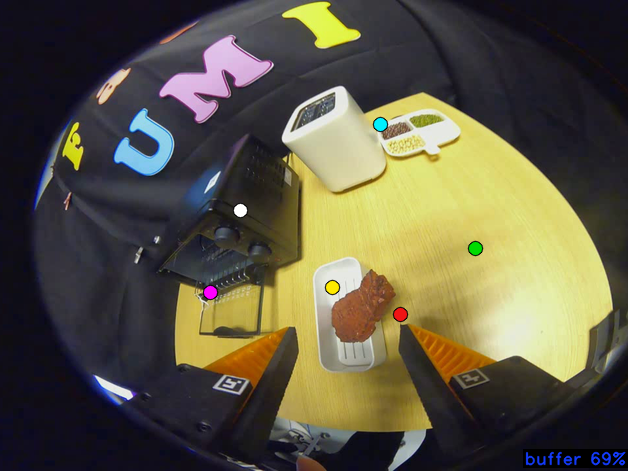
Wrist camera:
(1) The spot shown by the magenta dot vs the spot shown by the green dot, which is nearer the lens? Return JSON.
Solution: {"estimate": "spot shown by the green dot"}
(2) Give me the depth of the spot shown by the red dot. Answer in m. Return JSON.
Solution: {"estimate_m": 0.242}
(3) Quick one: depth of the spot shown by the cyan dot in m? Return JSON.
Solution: {"estimate_m": 0.476}
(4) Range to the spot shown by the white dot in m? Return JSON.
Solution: {"estimate_m": 0.291}
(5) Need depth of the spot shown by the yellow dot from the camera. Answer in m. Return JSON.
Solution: {"estimate_m": 0.297}
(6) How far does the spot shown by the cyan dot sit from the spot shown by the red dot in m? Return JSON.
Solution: {"estimate_m": 0.517}
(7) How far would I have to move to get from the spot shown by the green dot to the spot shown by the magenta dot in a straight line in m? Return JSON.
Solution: {"estimate_m": 0.547}
